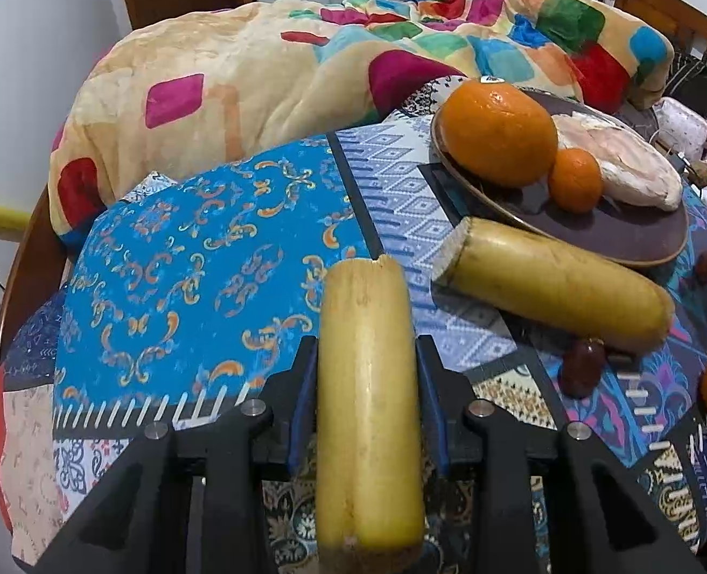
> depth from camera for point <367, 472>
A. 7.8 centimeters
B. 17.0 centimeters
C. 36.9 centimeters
A
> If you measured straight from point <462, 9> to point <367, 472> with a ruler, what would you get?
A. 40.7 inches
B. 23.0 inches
A
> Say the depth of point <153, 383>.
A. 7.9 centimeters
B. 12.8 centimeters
B
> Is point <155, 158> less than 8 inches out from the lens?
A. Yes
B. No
B
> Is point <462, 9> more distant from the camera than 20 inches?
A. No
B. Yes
B
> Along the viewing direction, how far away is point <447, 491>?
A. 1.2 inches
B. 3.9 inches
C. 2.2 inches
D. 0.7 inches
B
